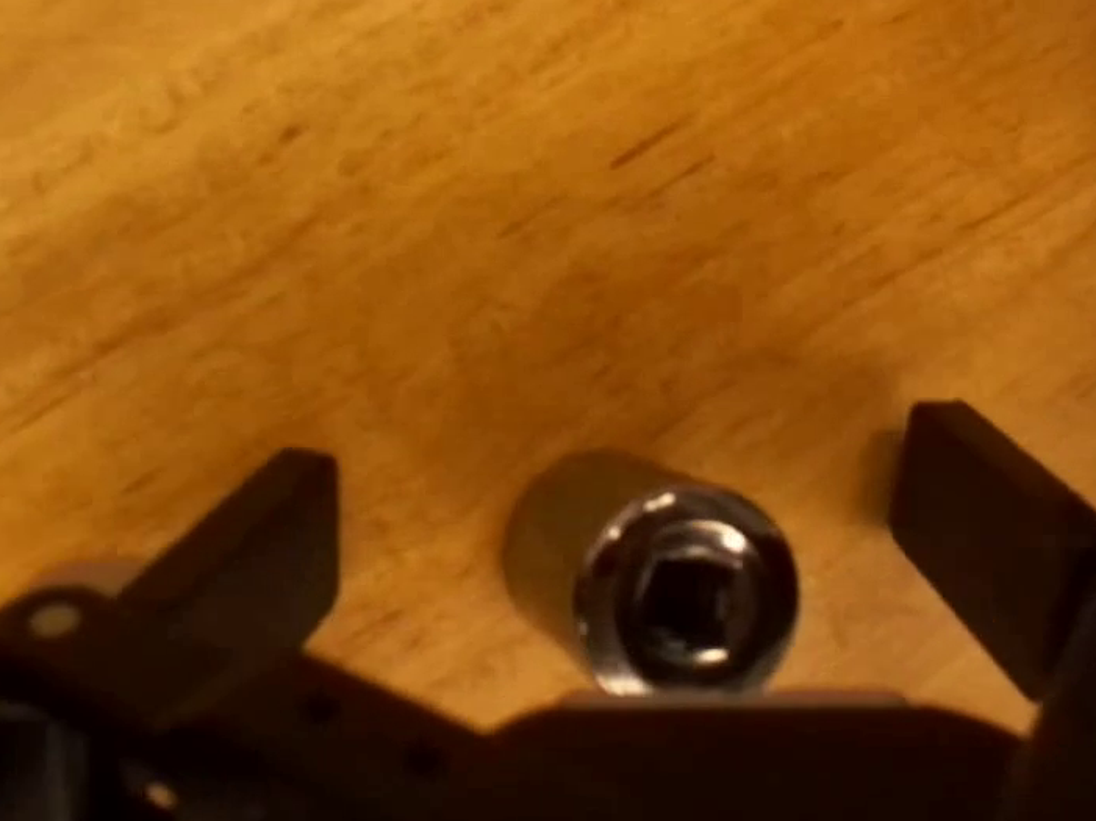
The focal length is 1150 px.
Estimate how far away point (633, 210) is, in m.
0.147
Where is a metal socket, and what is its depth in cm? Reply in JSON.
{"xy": [641, 566], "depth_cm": 12.4}
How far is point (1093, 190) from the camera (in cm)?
15.9
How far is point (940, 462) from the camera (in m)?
0.149
